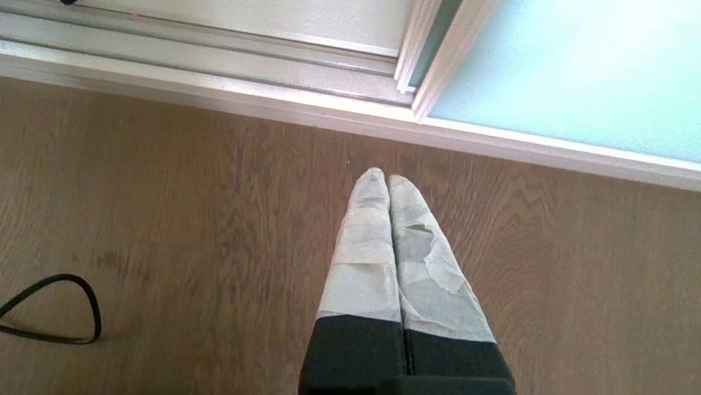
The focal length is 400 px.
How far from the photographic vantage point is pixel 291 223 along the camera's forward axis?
2.011ft

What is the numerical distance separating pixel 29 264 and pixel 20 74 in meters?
0.293

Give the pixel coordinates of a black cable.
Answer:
(31, 316)

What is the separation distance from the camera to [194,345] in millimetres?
580

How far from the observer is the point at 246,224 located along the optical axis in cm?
60.9

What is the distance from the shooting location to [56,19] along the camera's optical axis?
0.567 metres

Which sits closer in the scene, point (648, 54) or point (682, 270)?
point (648, 54)

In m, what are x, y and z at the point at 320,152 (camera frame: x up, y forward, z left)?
(0.070, 0.630, 0.047)

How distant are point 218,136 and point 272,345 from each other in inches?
13.12

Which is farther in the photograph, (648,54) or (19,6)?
(19,6)

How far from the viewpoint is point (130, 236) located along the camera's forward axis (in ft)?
1.960

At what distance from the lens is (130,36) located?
56.7cm

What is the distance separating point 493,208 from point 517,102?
214mm

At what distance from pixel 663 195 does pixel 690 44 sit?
427 mm

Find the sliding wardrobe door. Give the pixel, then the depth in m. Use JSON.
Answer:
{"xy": [581, 63], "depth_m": 0.374}

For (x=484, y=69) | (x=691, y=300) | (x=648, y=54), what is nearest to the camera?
(x=648, y=54)

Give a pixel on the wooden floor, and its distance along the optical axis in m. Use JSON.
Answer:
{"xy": [168, 229], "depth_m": 0.602}

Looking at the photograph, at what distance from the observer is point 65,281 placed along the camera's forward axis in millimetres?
583

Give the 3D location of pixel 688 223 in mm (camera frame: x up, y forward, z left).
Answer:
(-43, 653, -564)

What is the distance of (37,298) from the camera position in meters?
0.577
